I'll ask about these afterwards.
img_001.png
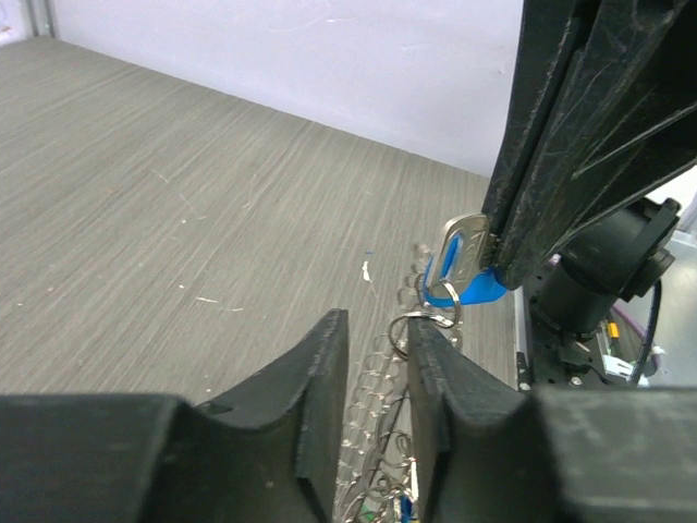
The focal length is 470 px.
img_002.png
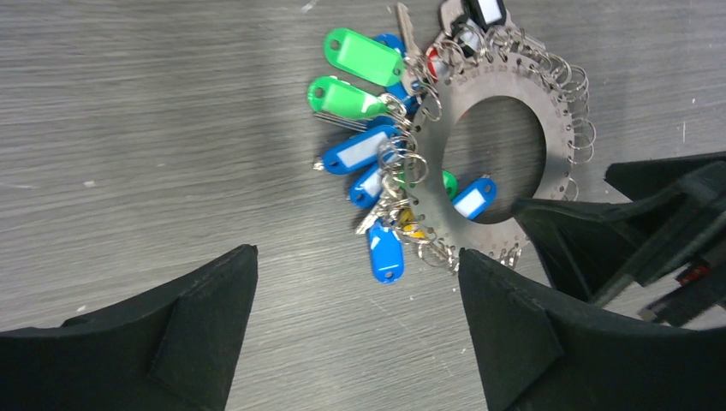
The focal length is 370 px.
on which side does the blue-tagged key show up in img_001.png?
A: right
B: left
A: right
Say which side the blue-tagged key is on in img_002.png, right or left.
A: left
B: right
B: right
